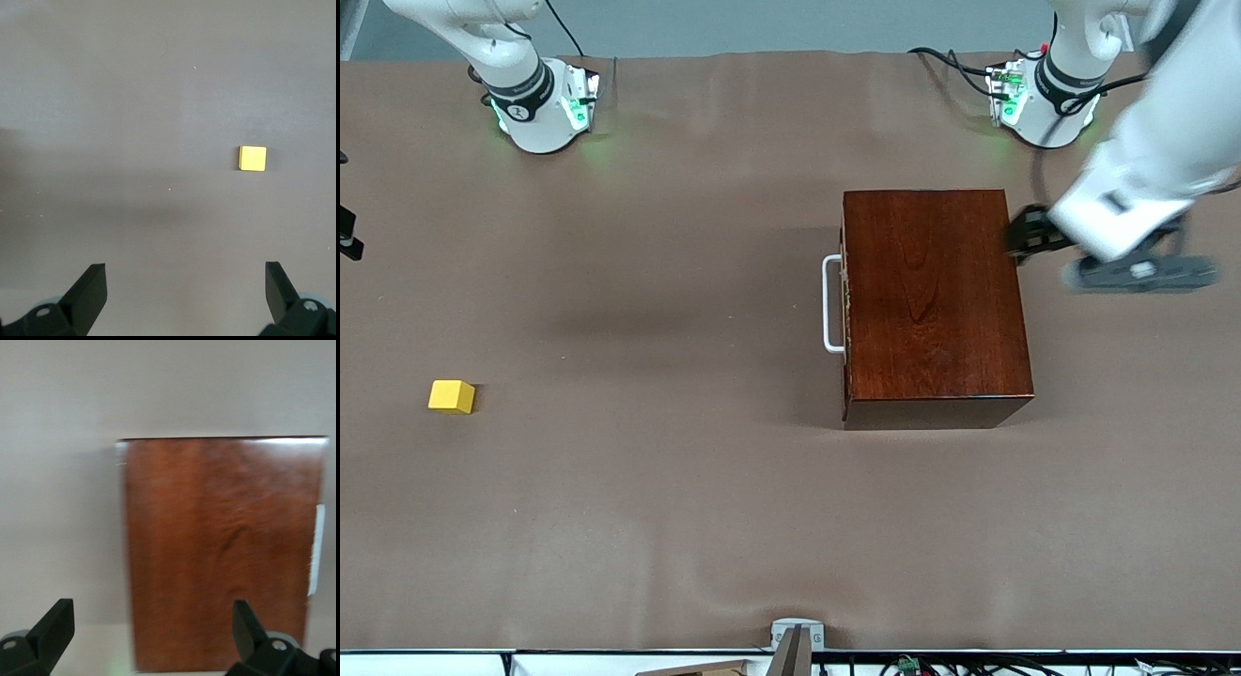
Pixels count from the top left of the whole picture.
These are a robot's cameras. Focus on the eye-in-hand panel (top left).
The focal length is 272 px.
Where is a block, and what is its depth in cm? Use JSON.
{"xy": [253, 158], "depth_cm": 56.1}
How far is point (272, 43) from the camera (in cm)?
58.2
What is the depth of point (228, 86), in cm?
59.5
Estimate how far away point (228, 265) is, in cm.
63.9
